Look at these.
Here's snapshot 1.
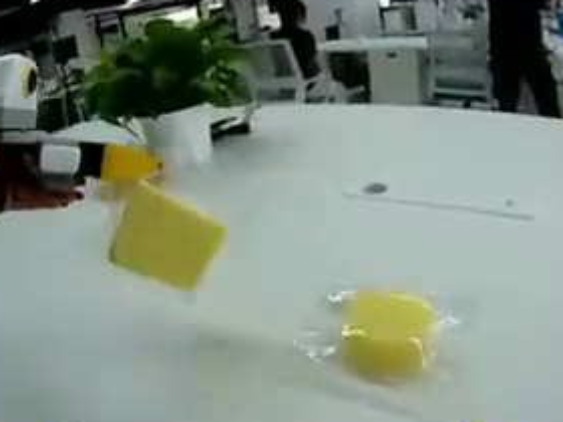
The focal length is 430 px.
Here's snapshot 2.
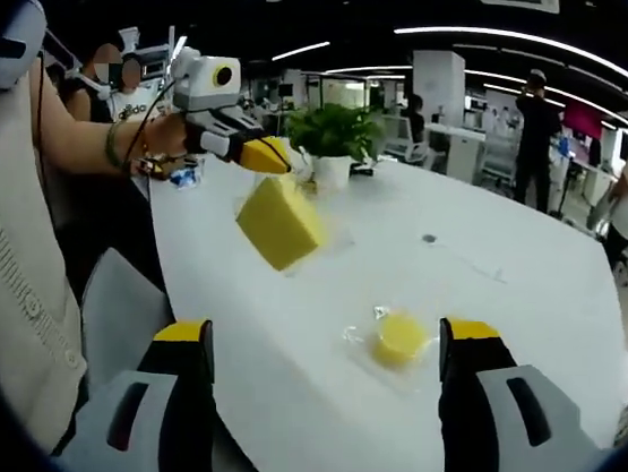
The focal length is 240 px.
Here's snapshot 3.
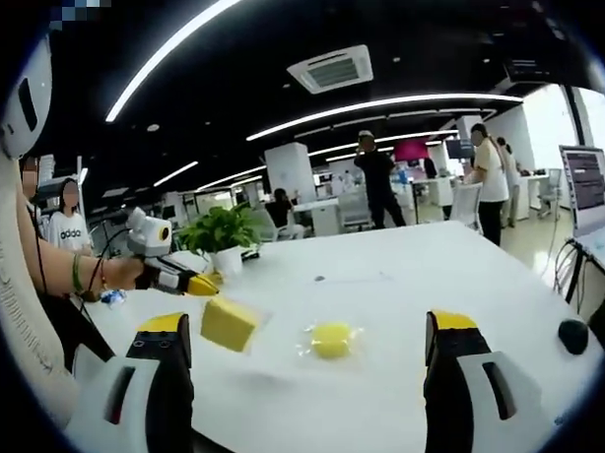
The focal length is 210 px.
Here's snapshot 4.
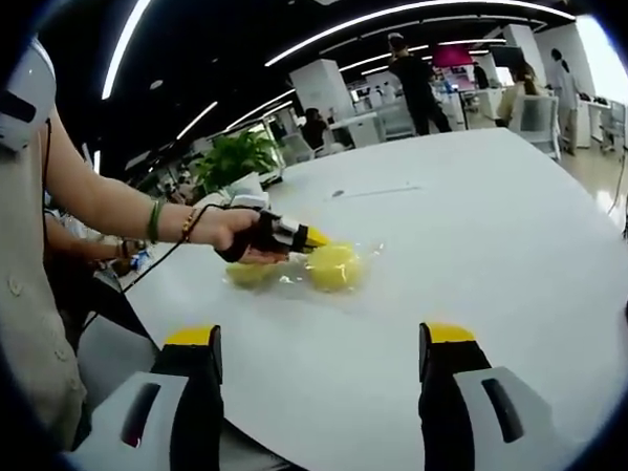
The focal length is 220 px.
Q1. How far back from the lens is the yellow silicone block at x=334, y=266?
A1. around 31.6 centimeters

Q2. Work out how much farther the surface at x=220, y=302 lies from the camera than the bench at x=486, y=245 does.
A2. around 14.9 centimeters

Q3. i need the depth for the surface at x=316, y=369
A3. around 22.4 centimeters

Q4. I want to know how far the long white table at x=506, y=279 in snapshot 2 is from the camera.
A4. around 41.9 centimeters

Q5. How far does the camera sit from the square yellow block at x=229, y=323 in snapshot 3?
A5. around 28.8 centimeters

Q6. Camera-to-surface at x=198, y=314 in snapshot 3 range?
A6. around 57.9 centimeters

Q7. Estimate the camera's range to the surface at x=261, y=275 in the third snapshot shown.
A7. around 85.9 centimeters

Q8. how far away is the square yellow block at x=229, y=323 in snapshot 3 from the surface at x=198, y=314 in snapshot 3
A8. around 39.4 centimeters

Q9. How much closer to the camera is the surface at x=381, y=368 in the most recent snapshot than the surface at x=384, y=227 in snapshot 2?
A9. 44.6 centimeters

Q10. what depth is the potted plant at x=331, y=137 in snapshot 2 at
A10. around 73.3 centimeters

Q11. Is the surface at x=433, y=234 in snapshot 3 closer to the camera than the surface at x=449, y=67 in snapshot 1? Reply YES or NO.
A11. YES

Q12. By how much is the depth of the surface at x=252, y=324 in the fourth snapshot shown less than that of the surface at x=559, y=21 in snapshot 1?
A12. 232.7 centimeters

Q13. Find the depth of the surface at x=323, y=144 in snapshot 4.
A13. around 307.8 centimeters

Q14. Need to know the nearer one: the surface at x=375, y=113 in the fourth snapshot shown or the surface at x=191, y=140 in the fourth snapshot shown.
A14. the surface at x=375, y=113 in the fourth snapshot shown

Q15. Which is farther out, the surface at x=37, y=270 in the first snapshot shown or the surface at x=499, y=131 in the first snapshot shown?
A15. the surface at x=499, y=131 in the first snapshot shown

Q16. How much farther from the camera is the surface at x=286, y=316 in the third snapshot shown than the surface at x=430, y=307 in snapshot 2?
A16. 11.8 centimeters

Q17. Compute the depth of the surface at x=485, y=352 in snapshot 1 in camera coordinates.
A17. around 32.7 centimeters

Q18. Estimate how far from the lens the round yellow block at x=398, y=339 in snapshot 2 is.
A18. around 31.3 centimeters

